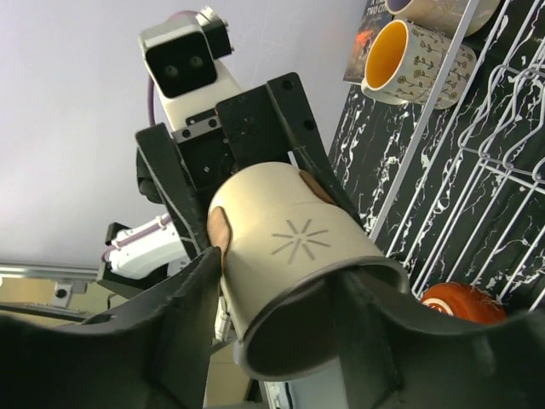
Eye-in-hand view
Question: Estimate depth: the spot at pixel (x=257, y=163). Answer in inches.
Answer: 9.2 inches

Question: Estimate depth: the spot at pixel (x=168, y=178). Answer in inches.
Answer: 8.0 inches

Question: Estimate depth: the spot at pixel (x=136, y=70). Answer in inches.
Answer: 26.6 inches

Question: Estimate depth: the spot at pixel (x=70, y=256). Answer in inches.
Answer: 32.3 inches

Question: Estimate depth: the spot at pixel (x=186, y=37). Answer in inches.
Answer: 8.3 inches

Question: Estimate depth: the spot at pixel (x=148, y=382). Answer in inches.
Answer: 2.5 inches

